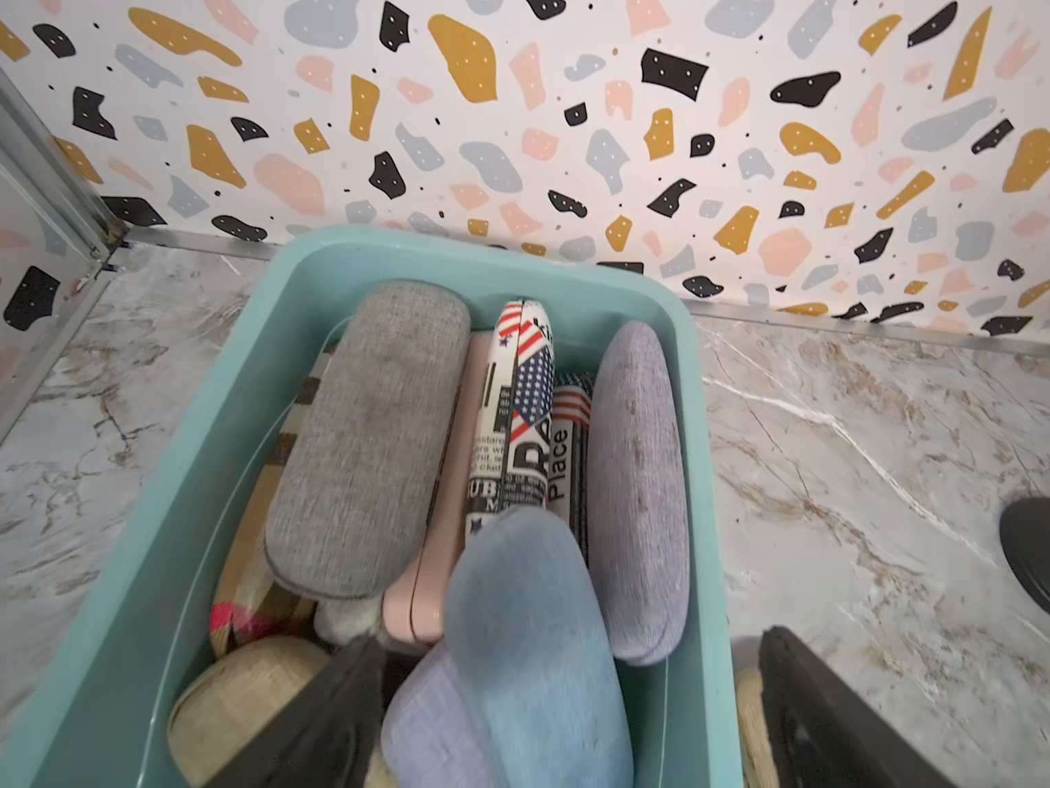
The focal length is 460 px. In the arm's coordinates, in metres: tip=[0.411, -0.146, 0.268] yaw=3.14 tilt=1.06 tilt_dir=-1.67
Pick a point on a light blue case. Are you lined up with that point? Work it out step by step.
Light blue case: at (532, 649)
Going straight down, the gripper lands at: (532, 681)
Offset right in the image ≈ -0.001 m
Offset up in the image ≈ 0.009 m
Image right, in the arm's axes = (cos(yaw), sin(yaw)) = (cos(3.14), sin(3.14)) = (-1.000, 0.002)
Image up, in the arm's axes = (-sin(yaw), cos(yaw)) = (-0.002, -1.000)
Move = offset right · image right + offset up · image up = -0.001 · (-1.000, 0.002) + 0.009 · (-0.002, -1.000) = (0.001, -0.009) m
Target = tip + move = (0.411, -0.146) + (0.001, -0.009) = (0.412, -0.155) m
Length of the move = √(0.001² + (-0.009)²) = 0.009 m
Lined up (within 0.02 m)? 0.009 < 0.02, so yes
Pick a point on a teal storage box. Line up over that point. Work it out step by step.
Teal storage box: at (132, 606)
Going straight down, the gripper lands at: (532, 681)
Offset right in the image ≈ -0.140 m
Offset up in the image ≈ 0.022 m
Image right, in the arm's axes = (cos(yaw), sin(yaw)) = (cos(3.14), sin(3.14)) = (-1.000, 0.002)
Image up, in the arm's axes = (-sin(yaw), cos(yaw)) = (-0.002, -1.000)
Move = offset right · image right + offset up · image up = -0.140 · (-1.000, 0.002) + 0.022 · (-0.002, -1.000) = (0.140, -0.022) m
Target = tip + move = (0.411, -0.146) + (0.140, -0.022) = (0.551, -0.168) m
Length of the move = √(0.140² + (-0.022)²) = 0.142 m
Lined up to begin with (within 0.02 m)? 0.142 ≥ 0.02, so no
